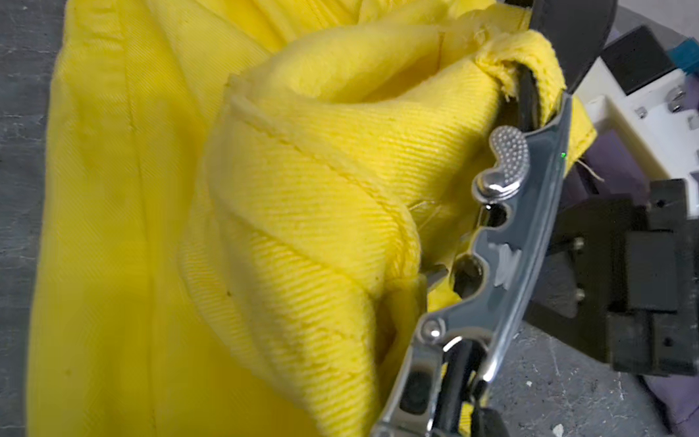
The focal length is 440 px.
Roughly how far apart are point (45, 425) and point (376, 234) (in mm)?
161

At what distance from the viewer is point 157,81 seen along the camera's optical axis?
24.3 centimetres

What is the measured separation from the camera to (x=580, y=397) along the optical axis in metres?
0.254

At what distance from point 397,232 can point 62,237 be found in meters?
0.177

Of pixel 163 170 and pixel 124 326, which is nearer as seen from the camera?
pixel 124 326

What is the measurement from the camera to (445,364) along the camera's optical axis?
0.246 feet

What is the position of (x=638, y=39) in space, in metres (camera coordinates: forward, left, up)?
(0.193, -0.142, 0.083)

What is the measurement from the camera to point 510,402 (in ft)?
0.790

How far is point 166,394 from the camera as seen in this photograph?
7.47 inches

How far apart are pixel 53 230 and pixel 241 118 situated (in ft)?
0.512

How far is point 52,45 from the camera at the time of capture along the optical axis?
268mm

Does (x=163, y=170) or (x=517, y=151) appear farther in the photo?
(x=163, y=170)

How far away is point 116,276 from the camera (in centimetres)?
20.7

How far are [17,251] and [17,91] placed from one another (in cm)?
8.5

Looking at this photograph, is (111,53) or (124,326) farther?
(111,53)

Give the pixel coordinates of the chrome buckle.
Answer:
(500, 242)

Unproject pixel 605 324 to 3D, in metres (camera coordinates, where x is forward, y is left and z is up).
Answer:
(0.162, -0.102, -0.039)

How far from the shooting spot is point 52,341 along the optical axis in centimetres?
19.4
